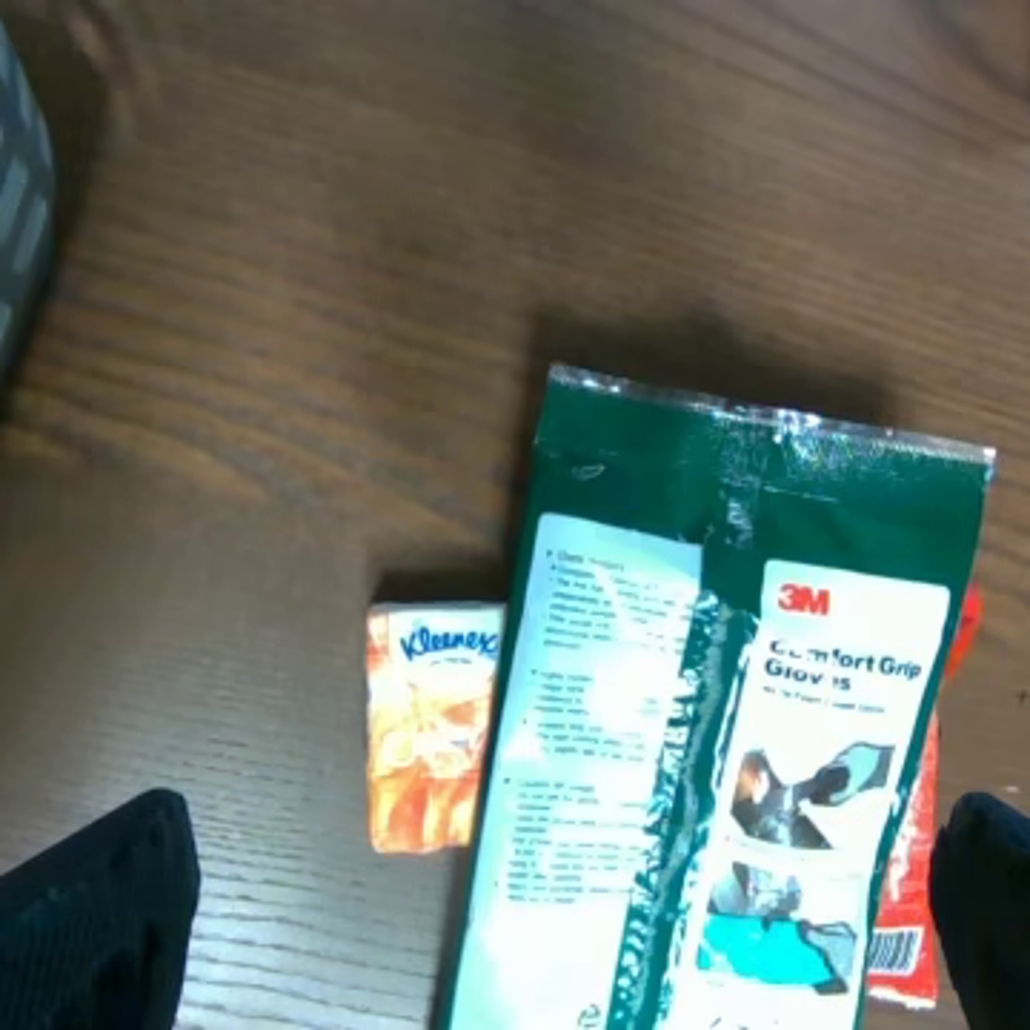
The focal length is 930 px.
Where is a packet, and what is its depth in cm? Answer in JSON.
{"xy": [751, 547], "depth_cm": 28.2}
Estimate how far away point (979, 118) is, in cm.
36.9
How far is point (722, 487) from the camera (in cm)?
28.3
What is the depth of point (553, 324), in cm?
32.8
